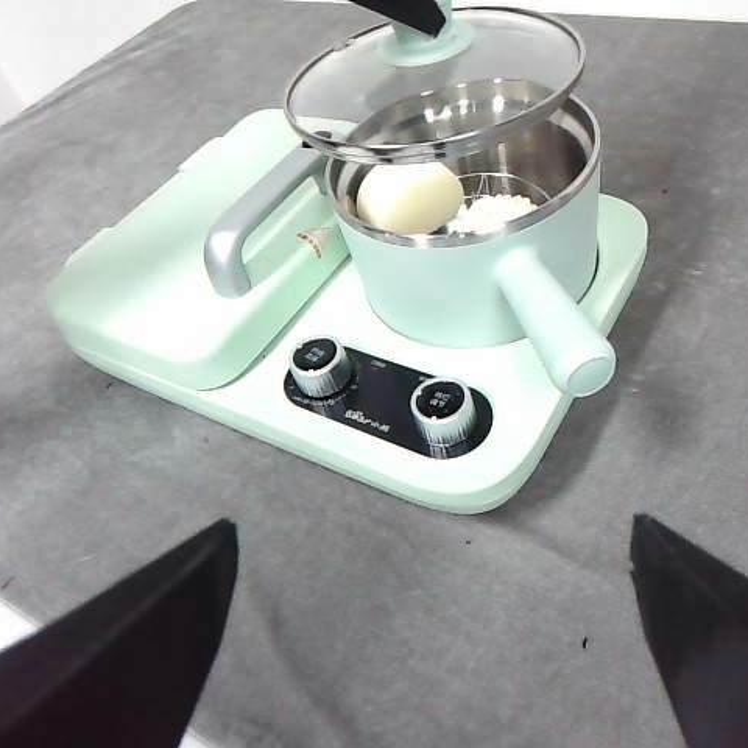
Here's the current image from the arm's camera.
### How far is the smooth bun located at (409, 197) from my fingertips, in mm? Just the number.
304

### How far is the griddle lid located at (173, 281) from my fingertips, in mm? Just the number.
381

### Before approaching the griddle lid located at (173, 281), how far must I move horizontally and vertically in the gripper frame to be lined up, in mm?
left: 167, down: 38

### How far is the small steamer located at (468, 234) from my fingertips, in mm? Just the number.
253

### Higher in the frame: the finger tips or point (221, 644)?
the finger tips

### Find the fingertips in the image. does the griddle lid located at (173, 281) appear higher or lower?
higher

